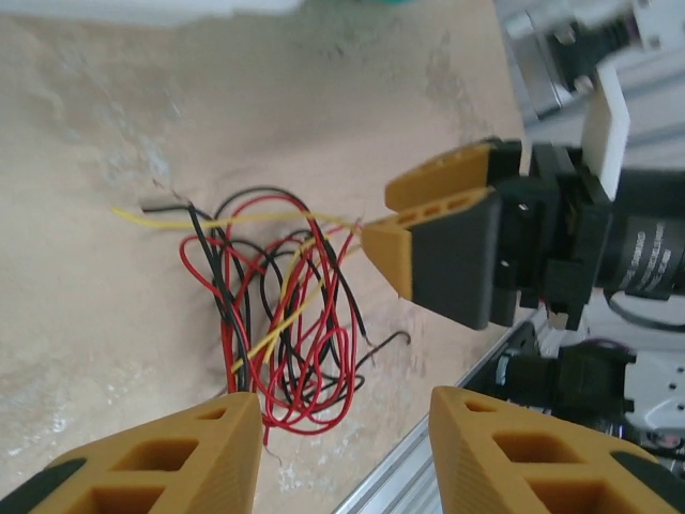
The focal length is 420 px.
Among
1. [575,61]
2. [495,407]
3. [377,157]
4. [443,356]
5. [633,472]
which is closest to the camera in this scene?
[633,472]

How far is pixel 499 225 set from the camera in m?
0.16

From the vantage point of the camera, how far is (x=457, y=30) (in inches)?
21.45

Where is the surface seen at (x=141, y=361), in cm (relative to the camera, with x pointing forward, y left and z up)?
(25.9, 12.3, -6.7)

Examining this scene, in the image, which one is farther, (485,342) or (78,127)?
(485,342)

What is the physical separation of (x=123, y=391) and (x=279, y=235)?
154mm

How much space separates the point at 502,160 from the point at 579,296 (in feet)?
0.29

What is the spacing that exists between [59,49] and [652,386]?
0.55 meters

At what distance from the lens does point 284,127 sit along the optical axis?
1.134ft

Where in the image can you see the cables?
(278, 311)

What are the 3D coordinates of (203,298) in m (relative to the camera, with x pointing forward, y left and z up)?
(0.288, 0.093, -0.030)

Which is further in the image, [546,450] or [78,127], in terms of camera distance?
[78,127]

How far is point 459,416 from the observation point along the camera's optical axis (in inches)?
2.99

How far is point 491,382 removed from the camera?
1.688 ft

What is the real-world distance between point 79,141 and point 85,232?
5.5cm

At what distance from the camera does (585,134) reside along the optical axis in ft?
0.57

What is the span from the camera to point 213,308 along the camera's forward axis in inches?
11.52

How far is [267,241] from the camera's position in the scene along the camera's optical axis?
12.84 inches
